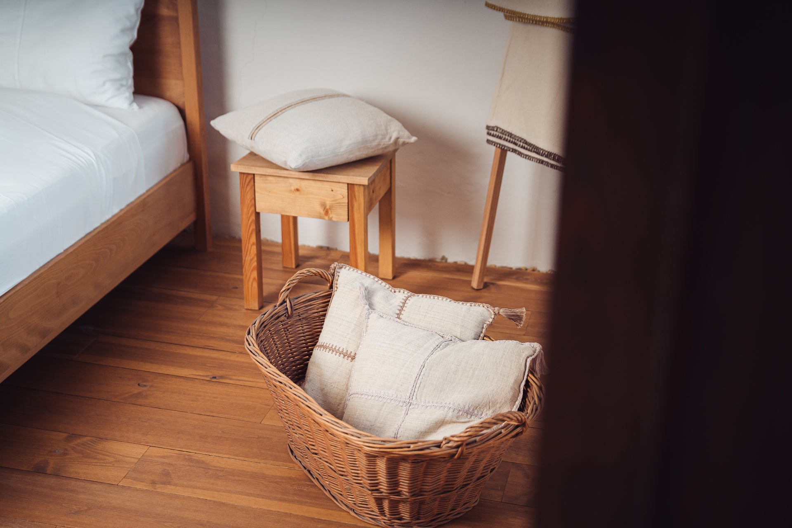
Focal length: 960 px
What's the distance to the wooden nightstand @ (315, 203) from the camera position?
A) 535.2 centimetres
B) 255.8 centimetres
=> B) 255.8 centimetres
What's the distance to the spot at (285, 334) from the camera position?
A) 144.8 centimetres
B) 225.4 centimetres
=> B) 225.4 centimetres
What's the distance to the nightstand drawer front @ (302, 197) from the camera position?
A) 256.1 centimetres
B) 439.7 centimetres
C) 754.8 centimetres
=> A) 256.1 centimetres
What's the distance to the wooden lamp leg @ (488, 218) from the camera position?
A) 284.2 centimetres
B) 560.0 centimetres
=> A) 284.2 centimetres
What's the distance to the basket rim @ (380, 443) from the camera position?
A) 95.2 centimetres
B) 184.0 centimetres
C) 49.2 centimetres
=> B) 184.0 centimetres
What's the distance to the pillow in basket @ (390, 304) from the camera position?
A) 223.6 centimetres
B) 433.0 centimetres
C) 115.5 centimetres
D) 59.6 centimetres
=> A) 223.6 centimetres
